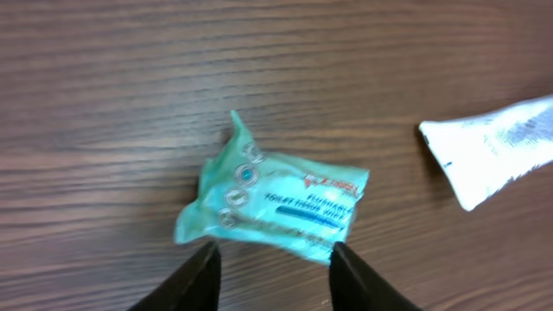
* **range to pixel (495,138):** 24.3 cm
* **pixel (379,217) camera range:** 23.1 cm
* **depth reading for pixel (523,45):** 29.2 cm
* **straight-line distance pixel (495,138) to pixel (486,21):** 12.7 cm
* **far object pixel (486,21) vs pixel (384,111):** pixel (486,21)
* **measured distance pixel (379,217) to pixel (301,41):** 15.6 cm
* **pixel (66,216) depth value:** 16.9 cm
